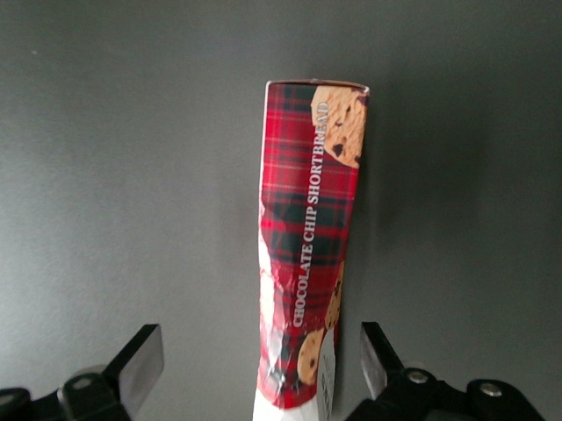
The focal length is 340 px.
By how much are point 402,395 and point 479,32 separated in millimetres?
204

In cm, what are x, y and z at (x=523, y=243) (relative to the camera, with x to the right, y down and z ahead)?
(15.7, 1.9, 22.2)

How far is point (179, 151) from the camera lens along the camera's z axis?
0.776ft

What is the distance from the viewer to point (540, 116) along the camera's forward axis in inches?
7.98

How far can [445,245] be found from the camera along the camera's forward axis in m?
0.229

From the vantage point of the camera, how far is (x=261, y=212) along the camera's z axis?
0.160 meters

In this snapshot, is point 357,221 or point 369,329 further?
point 357,221

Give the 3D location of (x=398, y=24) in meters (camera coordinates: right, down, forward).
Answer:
(0.068, -0.114, 0.201)

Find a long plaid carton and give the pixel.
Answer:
[312, 238]

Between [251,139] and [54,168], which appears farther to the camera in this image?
[54,168]

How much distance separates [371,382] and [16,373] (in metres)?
0.331

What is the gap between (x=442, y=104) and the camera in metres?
0.209

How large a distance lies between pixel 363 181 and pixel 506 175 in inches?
3.47

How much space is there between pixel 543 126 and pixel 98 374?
258 mm

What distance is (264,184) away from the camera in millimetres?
155

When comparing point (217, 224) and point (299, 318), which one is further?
point (217, 224)

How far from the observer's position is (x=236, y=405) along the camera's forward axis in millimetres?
282

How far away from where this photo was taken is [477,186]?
21.7 cm
